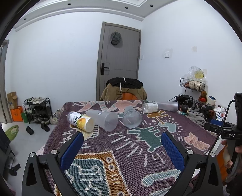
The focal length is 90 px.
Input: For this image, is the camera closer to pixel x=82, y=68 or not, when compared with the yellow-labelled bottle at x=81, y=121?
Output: No
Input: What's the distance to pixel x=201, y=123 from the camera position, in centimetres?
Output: 44 centimetres from the camera.
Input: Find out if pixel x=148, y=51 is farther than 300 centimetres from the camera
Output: No
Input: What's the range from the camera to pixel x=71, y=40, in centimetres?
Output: 124 centimetres.
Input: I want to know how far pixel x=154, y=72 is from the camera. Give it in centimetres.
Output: Approximately 144 centimetres.
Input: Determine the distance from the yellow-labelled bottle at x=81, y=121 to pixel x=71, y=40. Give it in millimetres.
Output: approx 1768 millimetres
